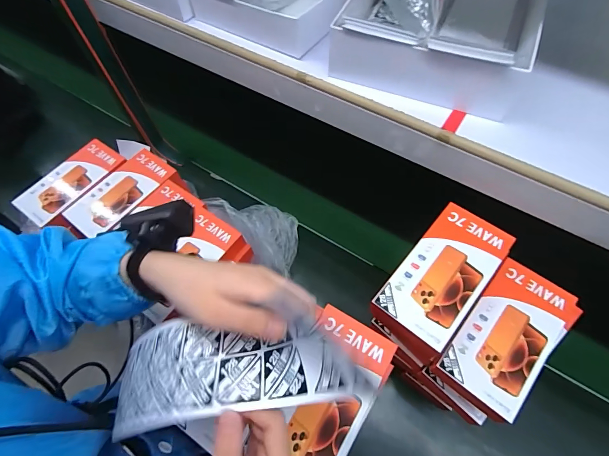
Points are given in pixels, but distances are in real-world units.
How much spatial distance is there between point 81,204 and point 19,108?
0.765m

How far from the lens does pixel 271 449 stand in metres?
0.241

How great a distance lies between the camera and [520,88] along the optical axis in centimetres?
39.0

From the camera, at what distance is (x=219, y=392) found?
25.7 centimetres

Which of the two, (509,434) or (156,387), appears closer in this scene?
(156,387)

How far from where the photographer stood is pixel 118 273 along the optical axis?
30.9 cm

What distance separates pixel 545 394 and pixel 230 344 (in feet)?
2.141

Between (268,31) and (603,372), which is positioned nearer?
(268,31)

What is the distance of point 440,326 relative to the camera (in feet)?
1.252

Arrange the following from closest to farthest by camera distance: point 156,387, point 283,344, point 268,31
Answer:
point 283,344, point 156,387, point 268,31

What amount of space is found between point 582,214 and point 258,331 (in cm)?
37.3

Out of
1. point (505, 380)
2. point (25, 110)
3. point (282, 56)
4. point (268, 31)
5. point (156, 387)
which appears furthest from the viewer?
point (25, 110)

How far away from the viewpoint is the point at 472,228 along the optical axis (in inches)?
17.25

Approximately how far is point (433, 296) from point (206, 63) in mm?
492

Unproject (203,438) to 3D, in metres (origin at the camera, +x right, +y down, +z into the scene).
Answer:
(-0.103, 0.214, 0.343)

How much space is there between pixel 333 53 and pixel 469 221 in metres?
0.279

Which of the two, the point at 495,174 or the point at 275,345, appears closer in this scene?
the point at 275,345

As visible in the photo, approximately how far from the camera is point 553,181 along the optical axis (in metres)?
0.364

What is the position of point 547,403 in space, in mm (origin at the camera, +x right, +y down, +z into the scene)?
(448, 323, 621)

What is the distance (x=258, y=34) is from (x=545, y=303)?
554mm

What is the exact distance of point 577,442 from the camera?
593mm

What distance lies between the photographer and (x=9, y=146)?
1082mm

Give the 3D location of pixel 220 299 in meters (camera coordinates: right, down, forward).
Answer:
(-0.062, 0.052, 0.247)
